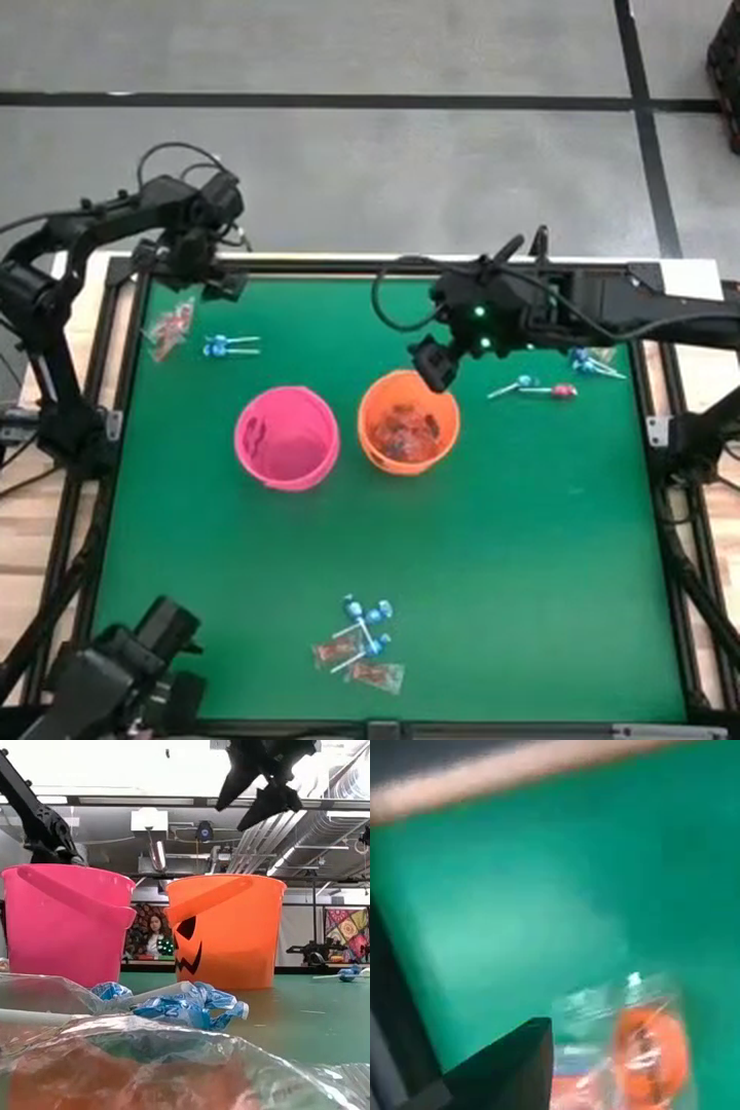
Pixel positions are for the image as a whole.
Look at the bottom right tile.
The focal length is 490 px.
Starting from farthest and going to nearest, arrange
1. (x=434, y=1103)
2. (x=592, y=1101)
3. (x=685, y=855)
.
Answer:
(x=592, y=1101)
(x=685, y=855)
(x=434, y=1103)

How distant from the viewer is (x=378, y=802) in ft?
0.482

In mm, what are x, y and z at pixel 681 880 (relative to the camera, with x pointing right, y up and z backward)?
(32, 11, -123)

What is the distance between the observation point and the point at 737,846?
116 mm

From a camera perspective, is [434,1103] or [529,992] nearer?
[434,1103]

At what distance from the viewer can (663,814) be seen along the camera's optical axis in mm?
120

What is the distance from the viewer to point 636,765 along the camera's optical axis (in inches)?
4.71

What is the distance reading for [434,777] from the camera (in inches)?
5.46

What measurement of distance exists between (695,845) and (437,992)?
9.3 cm

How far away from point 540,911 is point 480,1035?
5.0cm

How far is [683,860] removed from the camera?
0.399 feet

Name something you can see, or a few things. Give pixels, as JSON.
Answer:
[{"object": "red-and-clear wrapped candy", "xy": [628, 1089]}]

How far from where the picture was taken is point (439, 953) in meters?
0.157

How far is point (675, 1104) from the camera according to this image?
0.139 meters

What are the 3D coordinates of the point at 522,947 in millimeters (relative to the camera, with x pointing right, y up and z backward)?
(-9, -7, -146)

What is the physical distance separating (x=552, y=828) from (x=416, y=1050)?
85mm

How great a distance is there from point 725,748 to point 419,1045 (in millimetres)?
126

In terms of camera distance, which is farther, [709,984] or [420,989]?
[420,989]
